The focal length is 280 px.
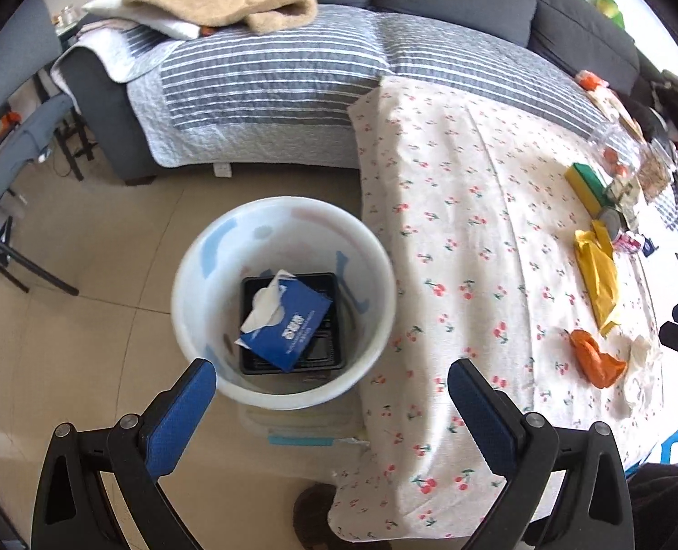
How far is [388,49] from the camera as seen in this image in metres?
0.39

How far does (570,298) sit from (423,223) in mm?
167

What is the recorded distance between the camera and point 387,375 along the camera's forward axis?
22.9cm

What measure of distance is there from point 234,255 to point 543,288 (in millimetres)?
299

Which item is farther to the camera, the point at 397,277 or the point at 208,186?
the point at 208,186

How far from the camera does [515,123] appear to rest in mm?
331

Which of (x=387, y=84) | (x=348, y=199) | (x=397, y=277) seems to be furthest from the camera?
(x=348, y=199)

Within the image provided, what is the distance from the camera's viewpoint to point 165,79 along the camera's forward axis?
0.36 m

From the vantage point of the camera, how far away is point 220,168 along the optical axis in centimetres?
58.0

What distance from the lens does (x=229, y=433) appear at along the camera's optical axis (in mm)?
399

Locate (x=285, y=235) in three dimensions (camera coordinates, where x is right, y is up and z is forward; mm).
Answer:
(-55, 41, 280)

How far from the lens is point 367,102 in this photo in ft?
1.28

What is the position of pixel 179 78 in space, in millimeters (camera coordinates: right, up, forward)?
(-297, 375, 362)

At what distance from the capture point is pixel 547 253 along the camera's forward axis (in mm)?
221

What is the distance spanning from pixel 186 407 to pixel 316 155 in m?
0.55

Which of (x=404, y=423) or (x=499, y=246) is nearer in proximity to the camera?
(x=404, y=423)

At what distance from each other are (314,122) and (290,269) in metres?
0.31

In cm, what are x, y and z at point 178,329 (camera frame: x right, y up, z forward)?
(-12.0, -4.1, 18.2)

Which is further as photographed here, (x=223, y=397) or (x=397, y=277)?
(x=223, y=397)

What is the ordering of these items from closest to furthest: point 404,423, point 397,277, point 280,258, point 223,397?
point 404,423, point 397,277, point 280,258, point 223,397

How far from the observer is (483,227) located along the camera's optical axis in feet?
0.75

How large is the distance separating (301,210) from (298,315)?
0.337ft

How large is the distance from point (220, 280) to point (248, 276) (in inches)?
2.04
